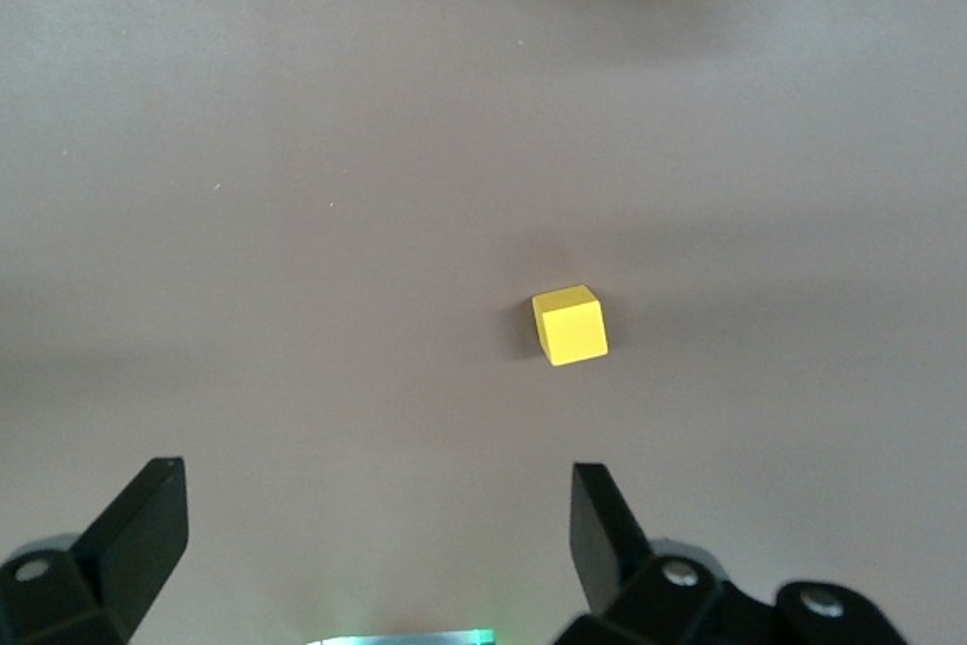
Q1. Jaw opening for the yellow block? Roughly is fine. Write numbers in words.
A1. Fifty-five millimetres

